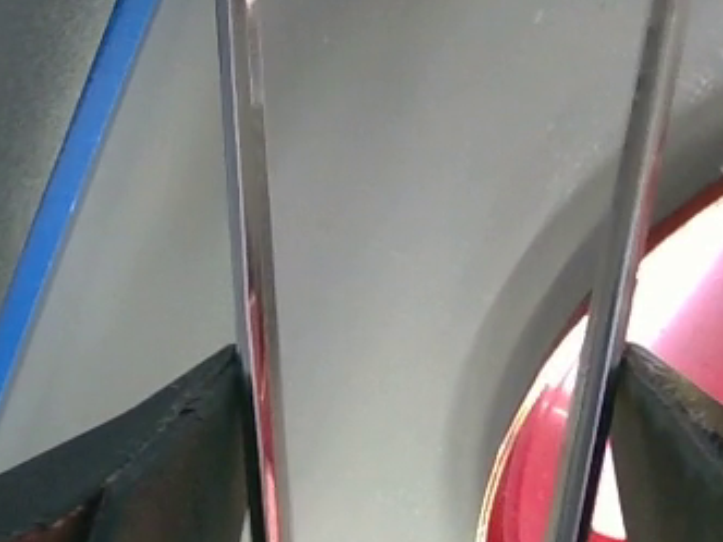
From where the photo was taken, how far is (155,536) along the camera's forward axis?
0.328 ft

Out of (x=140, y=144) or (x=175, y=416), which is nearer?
(x=175, y=416)

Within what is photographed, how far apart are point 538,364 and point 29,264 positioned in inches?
5.98

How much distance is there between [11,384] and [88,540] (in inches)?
8.18

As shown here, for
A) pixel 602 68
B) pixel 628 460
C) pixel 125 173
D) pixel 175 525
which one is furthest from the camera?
pixel 125 173

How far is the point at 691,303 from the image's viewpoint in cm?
24.0

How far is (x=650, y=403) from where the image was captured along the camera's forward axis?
11.7 cm

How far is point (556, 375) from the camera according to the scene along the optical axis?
248 mm

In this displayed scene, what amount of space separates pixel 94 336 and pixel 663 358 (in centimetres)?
17.1

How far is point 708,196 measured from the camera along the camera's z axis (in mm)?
221

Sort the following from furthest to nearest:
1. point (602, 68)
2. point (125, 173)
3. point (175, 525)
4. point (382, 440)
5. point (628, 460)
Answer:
point (382, 440) → point (125, 173) → point (602, 68) → point (628, 460) → point (175, 525)

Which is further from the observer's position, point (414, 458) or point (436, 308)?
point (414, 458)

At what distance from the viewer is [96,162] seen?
0.238 meters

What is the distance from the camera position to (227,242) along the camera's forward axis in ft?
0.811

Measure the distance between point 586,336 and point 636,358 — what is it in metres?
0.115

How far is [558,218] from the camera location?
0.236m

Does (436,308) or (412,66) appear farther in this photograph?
(436,308)

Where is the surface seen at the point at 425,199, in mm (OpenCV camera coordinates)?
(18, -20, 237)

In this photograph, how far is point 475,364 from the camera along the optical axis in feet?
0.849

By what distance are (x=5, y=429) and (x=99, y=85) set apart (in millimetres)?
121

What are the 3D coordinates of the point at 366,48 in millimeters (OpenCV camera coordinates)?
(2, -58, 220)

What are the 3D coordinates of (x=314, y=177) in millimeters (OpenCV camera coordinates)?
(-13, -26, 237)

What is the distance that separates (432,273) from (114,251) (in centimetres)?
9.2
